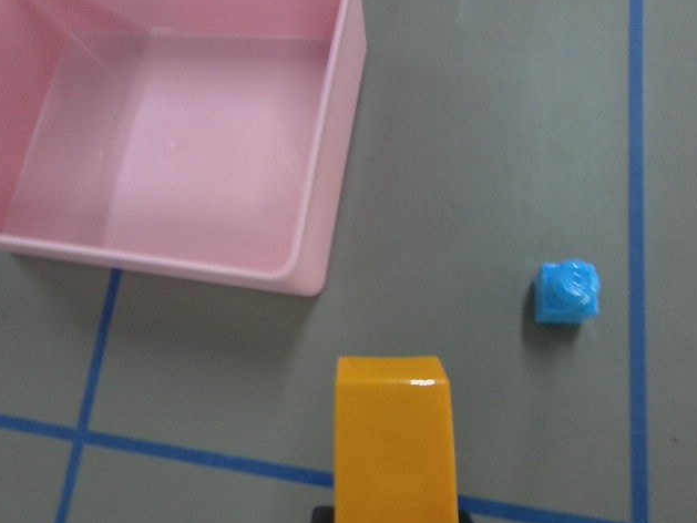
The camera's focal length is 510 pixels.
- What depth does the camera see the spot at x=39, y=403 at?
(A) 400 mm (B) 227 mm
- (A) 400 mm
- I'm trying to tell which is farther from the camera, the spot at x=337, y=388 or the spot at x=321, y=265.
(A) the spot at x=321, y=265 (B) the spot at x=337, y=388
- (A) the spot at x=321, y=265
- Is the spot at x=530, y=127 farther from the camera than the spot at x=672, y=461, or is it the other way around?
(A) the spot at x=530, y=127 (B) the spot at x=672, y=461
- (A) the spot at x=530, y=127
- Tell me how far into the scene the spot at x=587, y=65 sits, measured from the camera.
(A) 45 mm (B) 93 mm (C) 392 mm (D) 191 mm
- (C) 392 mm
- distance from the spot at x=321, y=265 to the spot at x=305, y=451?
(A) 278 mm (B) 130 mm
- (B) 130 mm
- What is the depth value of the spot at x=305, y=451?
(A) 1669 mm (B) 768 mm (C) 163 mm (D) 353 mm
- (D) 353 mm
